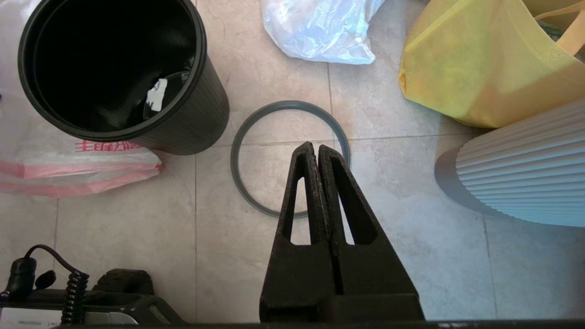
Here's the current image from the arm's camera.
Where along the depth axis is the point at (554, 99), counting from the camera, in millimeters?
379 millimeters from the camera.
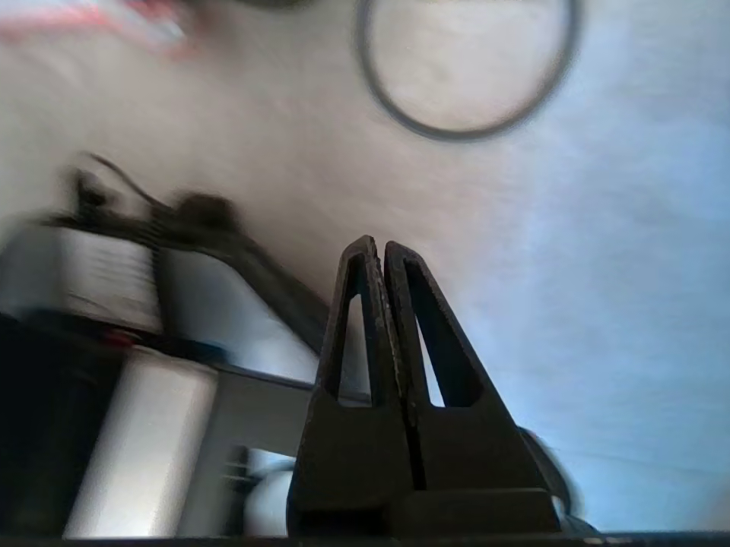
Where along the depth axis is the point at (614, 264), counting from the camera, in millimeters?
642 millimeters from the camera.
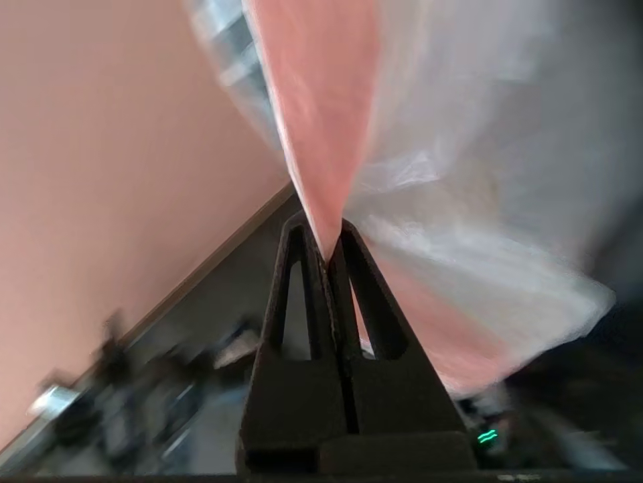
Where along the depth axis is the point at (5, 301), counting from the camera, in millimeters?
637 millimeters from the camera.
